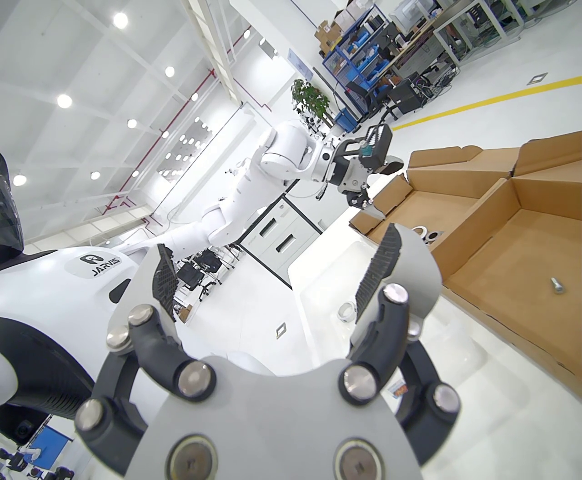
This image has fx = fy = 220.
distance from camera to the collar at pixel column 344, row 311?
Answer:
about 0.51m
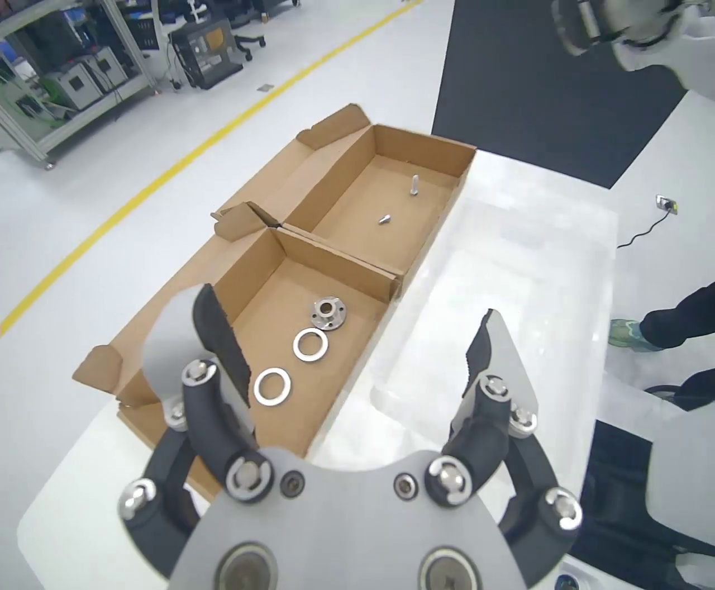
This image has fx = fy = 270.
distance from camera to the flanged hub at pixel column 329, row 312?
Answer:
about 0.41m
